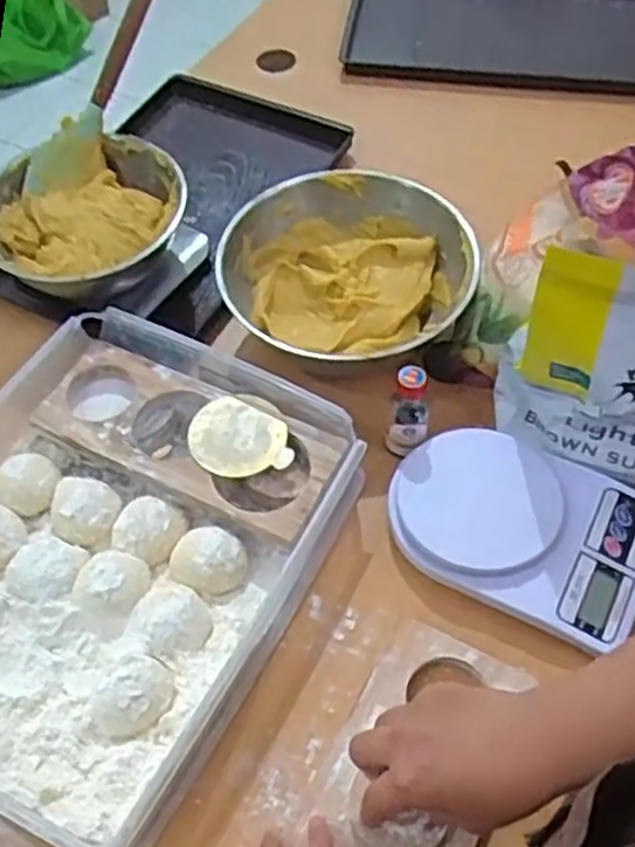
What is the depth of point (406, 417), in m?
0.629
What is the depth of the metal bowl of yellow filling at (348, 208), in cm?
72.1
